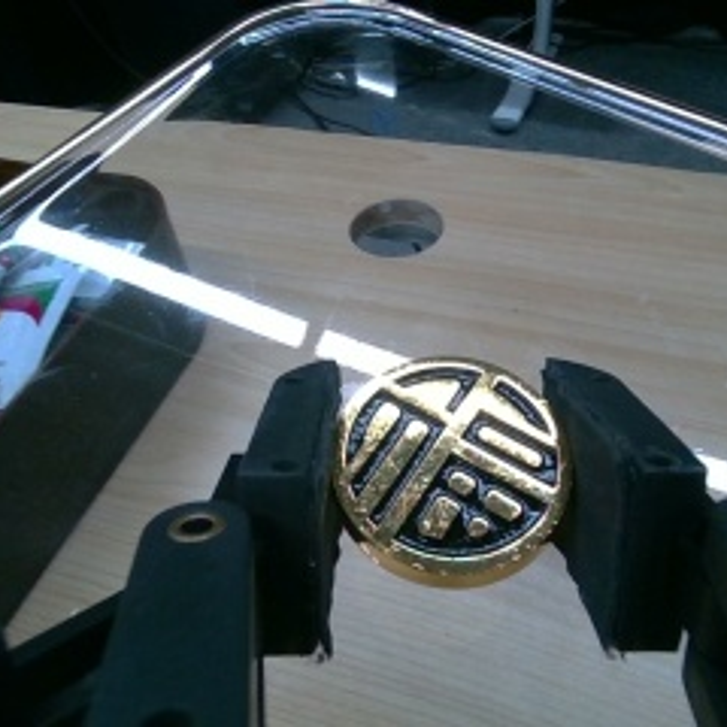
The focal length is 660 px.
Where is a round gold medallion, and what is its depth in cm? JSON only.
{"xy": [449, 443], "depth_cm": 8.9}
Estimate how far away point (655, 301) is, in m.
0.30
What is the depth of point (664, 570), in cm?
7.4
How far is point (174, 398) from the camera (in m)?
0.29
